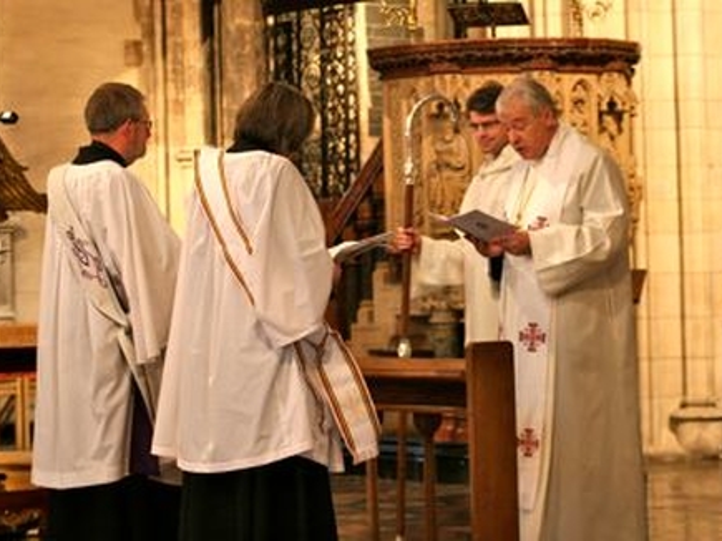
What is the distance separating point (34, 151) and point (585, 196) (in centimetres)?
1399

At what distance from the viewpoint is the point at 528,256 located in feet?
34.6

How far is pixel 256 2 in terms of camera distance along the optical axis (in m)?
25.3

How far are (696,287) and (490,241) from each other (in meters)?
8.17

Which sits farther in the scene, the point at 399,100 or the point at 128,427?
the point at 399,100

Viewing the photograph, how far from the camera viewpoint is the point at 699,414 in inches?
717

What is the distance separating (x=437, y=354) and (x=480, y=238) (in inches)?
251

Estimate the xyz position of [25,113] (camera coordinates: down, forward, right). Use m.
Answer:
(-1.19, 24.24, -2.54)

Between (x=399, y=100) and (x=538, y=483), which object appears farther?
(x=399, y=100)

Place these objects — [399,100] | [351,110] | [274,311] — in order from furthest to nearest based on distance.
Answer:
[351,110], [399,100], [274,311]

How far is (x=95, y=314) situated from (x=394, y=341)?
7.16 meters

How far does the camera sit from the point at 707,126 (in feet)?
60.2

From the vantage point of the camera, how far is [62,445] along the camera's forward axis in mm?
10612

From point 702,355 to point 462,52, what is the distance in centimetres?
309

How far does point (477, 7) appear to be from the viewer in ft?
53.8

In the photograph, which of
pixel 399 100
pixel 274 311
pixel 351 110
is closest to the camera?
pixel 274 311

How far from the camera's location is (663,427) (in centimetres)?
1826

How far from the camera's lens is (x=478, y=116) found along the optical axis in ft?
38.8

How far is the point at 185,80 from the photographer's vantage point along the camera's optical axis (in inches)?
997

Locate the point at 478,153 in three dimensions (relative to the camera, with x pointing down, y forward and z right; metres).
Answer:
(-0.59, 16.17, 0.60)

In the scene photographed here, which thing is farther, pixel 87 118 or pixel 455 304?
pixel 455 304

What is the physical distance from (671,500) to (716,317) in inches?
129

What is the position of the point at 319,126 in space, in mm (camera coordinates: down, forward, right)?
(-1118, 24921, -323)
